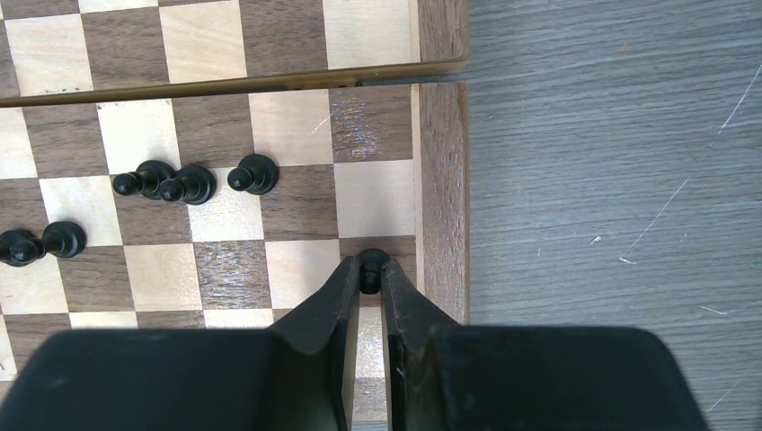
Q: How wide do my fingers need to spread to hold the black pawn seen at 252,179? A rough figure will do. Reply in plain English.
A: I'd put it at 17 mm.
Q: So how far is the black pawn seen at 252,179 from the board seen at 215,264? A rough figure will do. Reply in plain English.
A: Roughly 45 mm in a straight line.
